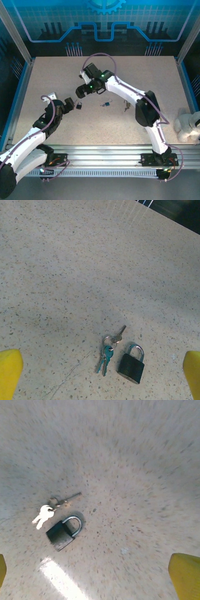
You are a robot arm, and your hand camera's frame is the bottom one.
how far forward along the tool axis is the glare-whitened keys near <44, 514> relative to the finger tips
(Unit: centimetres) 13.2 centimetres
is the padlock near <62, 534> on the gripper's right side No
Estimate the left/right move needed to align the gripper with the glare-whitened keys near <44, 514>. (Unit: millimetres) Left: 59 millimetres
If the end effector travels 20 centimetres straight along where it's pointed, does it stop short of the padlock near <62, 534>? No
